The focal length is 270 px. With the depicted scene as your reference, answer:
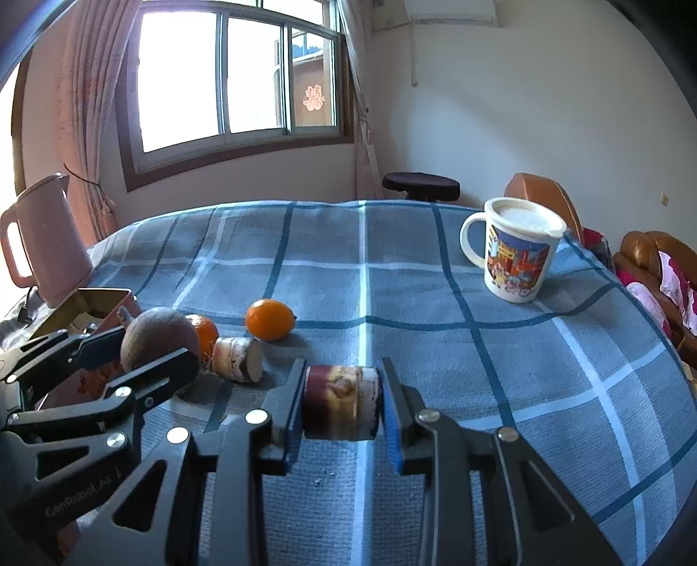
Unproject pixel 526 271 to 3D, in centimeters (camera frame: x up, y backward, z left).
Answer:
(2.8, -22.7, -19.3)

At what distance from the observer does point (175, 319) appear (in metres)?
0.125

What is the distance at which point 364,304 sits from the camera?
0.830ft

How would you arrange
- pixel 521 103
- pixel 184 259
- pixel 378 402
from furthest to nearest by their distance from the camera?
pixel 521 103
pixel 184 259
pixel 378 402

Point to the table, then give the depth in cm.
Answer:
[392, 283], 28.9 cm

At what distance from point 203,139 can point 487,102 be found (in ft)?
7.026

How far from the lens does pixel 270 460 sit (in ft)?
0.213

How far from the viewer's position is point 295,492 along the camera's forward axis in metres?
0.119

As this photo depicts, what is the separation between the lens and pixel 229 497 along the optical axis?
0.045 m

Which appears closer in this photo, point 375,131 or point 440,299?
point 440,299

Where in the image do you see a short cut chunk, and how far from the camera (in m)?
[340,403], 0.094 m

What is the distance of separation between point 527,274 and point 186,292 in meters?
0.384

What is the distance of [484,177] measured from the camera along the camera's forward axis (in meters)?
1.907

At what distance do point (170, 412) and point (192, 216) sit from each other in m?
0.339

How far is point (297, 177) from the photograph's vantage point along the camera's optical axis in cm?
173.4

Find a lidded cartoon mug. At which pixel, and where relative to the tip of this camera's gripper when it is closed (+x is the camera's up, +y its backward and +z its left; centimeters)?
[516,253], offset (8.2, -9.3, -17.6)

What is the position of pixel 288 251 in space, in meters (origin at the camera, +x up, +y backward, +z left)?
(0.059, -0.335, 0.067)

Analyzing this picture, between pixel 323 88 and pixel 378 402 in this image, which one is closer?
pixel 378 402

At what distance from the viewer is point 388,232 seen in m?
0.337

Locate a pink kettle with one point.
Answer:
(42,244)

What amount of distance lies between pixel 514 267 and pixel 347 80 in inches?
93.27

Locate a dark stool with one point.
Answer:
(421,181)
